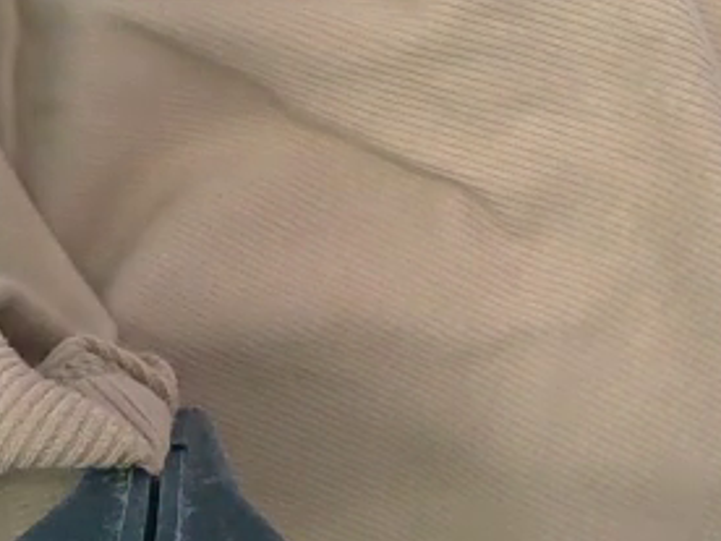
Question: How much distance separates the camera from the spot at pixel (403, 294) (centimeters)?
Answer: 19.8 centimeters

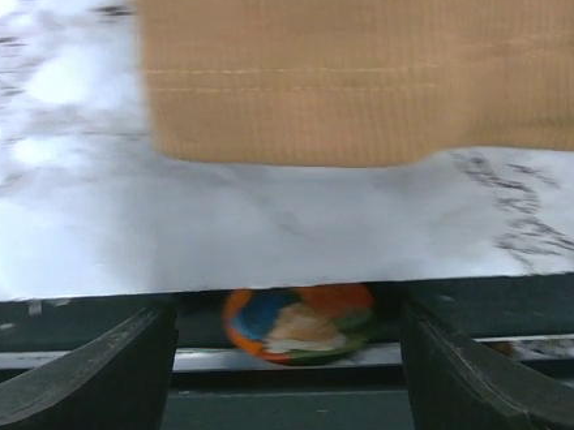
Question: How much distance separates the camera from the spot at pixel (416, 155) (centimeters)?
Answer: 8.7 centimeters

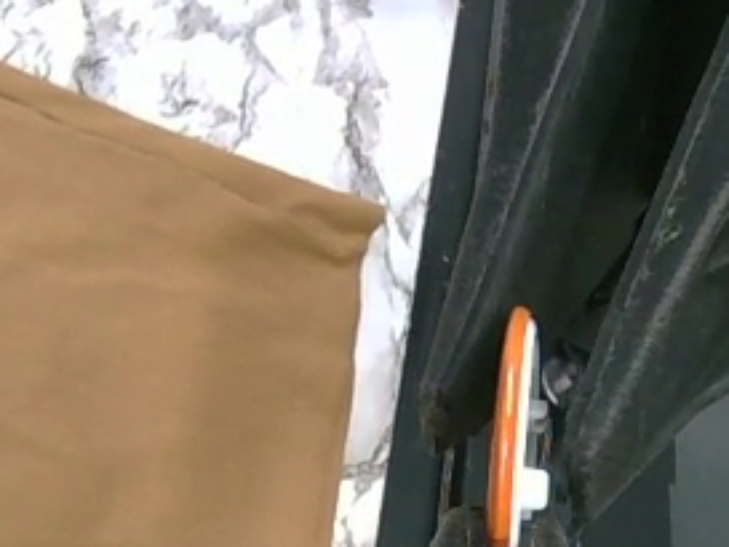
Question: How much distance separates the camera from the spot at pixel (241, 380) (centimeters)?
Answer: 40.6 centimeters

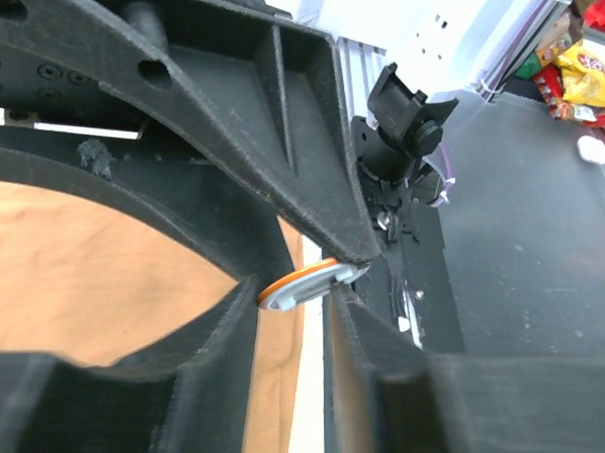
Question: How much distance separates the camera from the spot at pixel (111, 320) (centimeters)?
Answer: 33.3 centimeters

